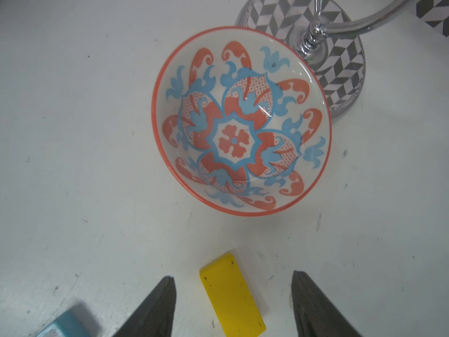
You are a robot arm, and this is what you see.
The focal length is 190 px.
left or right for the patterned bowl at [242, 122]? right
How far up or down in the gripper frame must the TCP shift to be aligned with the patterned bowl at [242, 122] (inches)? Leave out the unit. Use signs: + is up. +2.0
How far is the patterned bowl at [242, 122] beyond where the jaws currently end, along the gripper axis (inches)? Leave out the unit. 4.4
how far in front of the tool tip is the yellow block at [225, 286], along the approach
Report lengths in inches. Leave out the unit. 1.4
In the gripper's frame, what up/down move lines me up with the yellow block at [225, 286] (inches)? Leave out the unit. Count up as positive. -2.0
